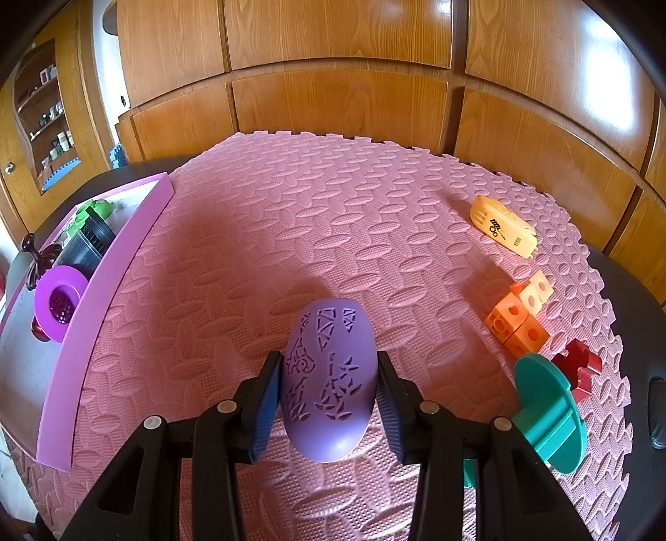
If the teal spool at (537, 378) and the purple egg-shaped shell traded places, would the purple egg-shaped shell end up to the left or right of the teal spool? Right
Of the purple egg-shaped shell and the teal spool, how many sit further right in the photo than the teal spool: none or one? None
